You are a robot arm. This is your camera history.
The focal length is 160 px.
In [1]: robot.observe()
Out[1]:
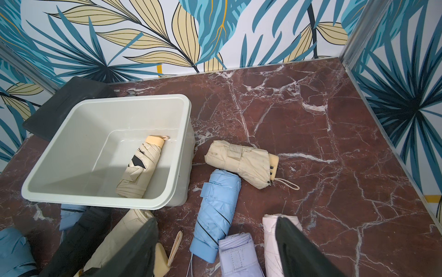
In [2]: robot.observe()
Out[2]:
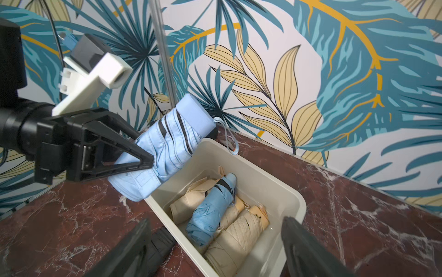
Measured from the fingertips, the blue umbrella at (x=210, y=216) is 26.9 cm away.
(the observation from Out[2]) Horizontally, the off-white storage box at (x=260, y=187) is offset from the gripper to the right.
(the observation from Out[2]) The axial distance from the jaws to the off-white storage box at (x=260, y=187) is 22.5 cm.
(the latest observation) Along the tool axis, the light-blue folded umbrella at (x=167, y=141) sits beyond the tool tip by 11.3 cm.
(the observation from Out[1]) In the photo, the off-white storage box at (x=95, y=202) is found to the left of the gripper.
